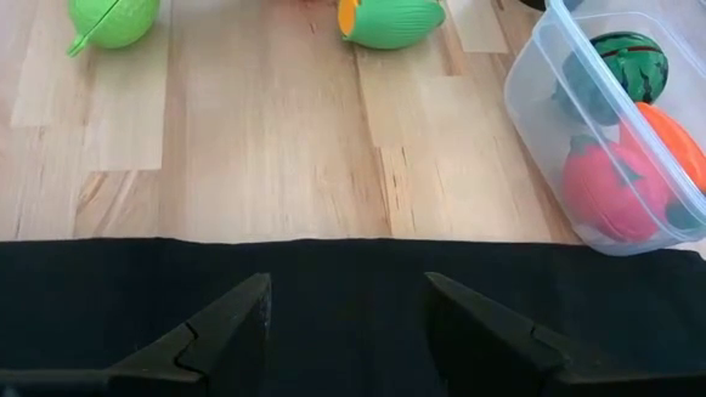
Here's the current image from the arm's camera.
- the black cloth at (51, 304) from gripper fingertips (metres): 0.156
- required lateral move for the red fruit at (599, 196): right
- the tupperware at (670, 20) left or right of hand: right
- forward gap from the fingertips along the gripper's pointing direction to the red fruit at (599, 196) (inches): 5.1
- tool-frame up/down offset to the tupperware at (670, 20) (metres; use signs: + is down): -0.096
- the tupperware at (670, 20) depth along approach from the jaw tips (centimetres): 24.9
